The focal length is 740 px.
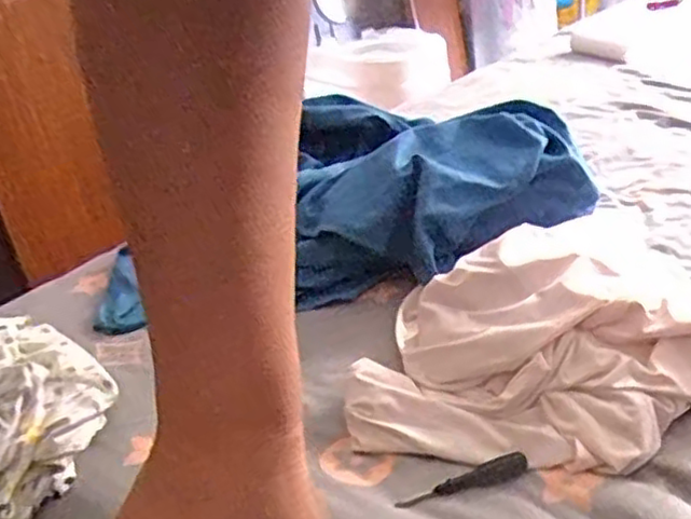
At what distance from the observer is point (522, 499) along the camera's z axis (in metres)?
0.536

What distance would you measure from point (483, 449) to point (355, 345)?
0.902ft

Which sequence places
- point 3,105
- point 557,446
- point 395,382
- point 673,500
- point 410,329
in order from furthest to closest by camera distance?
point 3,105 > point 410,329 > point 395,382 > point 557,446 > point 673,500

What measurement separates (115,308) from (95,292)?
3.39 inches

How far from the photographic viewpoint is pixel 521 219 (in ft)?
2.644

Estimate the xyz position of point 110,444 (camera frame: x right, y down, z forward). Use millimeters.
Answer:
(-189, 154, 653)

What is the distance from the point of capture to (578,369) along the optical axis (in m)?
0.579

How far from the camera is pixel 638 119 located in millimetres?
1171

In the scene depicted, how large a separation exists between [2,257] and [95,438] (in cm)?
114.9

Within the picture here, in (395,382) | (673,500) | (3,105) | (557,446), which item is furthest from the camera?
(3,105)

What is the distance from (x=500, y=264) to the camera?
675mm

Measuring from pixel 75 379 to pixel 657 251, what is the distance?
605mm

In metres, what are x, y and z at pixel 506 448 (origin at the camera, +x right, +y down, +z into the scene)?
(0.129, 0.147, 0.567)

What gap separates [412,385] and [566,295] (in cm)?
15.4

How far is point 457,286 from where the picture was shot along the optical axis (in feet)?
2.188

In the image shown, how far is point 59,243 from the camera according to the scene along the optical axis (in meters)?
1.519

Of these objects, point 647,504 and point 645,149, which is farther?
point 645,149

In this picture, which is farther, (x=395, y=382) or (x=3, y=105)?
(x=3, y=105)

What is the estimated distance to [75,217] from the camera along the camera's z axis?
148.5cm

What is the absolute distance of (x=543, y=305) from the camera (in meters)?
0.624

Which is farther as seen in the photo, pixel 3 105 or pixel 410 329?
pixel 3 105

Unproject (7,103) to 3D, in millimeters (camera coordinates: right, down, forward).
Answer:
(-511, -243, 1233)

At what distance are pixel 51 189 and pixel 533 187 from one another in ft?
3.125
